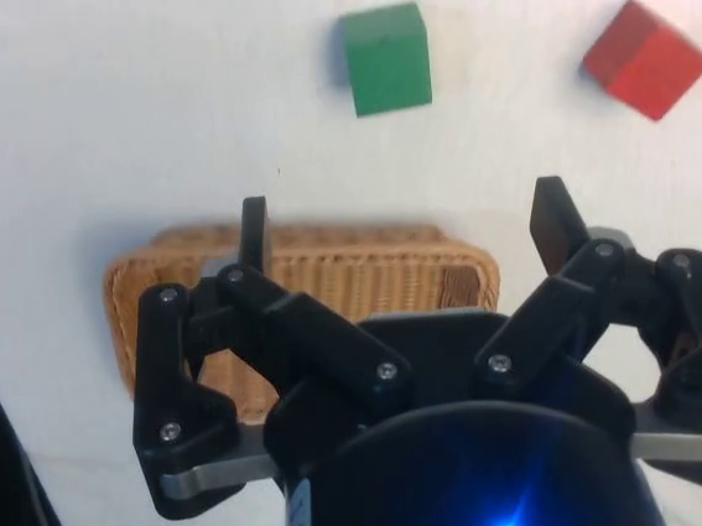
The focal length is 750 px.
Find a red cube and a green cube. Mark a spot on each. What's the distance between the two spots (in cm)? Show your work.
Red cube: pixel (648, 60), depth ≈ 47.3 cm
Green cube: pixel (388, 60), depth ≈ 47.1 cm
Offset across the image ≈ 16.2 cm
Depth offset = 47.3 - 47.1 = 0.2 cm
Straight-line distance = √(offset across the image² + depth offset²) = √(16.2² + 0.2²) = 16.2 cm
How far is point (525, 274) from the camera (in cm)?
64.5
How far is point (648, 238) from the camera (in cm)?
62.4
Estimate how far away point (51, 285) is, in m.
0.636
